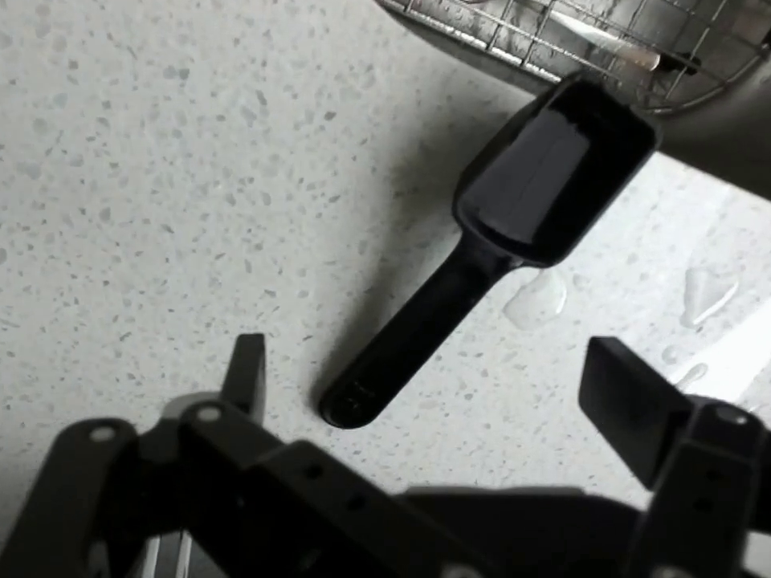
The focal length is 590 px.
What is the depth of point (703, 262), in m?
0.22
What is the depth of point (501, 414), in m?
0.25
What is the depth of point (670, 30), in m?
0.41
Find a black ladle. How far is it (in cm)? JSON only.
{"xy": [548, 175], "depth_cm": 17.4}
